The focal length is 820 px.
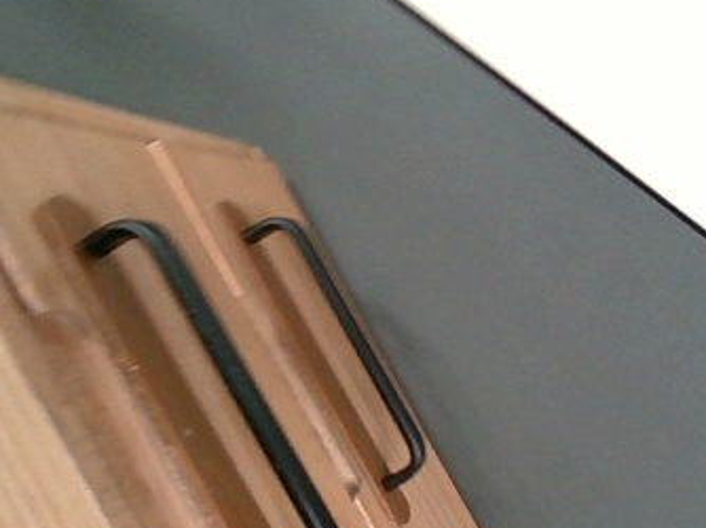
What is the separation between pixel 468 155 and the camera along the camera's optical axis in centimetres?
56.4

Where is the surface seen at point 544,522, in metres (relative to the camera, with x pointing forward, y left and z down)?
(0.561, -0.137, 0.186)

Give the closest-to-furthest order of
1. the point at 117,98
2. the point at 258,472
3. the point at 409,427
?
the point at 258,472 → the point at 409,427 → the point at 117,98

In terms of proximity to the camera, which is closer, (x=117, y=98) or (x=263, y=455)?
(x=263, y=455)

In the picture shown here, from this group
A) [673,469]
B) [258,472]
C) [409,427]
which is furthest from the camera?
[673,469]

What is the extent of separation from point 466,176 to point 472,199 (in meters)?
0.016

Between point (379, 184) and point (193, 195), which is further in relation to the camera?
point (379, 184)

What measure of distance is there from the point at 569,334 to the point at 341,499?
217 mm

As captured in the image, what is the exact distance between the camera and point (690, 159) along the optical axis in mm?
518

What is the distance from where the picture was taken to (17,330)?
284 millimetres

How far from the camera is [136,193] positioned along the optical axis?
404 millimetres

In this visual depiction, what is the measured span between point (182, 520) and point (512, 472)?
0.328 m

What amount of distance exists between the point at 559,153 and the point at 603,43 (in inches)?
2.97

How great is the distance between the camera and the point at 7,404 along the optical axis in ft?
0.899

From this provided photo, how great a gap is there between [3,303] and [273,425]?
10.5 cm

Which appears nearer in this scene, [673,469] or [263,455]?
[263,455]

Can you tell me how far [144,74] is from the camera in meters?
0.633

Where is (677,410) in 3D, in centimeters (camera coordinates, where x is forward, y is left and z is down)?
(52.8, -22.1, 10.0)

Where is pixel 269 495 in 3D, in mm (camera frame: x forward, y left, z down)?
(344, 35, 98)

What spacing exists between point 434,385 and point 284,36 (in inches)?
10.57

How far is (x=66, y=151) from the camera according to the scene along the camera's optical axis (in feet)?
1.223

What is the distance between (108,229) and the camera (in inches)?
12.94

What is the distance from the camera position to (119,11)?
636 millimetres
